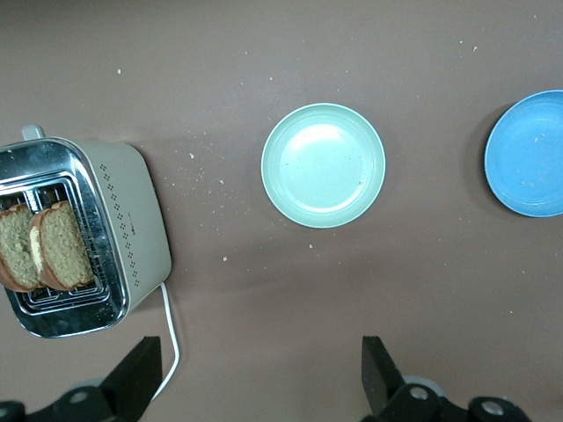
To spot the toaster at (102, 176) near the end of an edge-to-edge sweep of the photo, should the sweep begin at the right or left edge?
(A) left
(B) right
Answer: (B) right
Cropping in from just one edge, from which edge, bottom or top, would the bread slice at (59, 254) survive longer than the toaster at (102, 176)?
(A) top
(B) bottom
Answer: (A) top
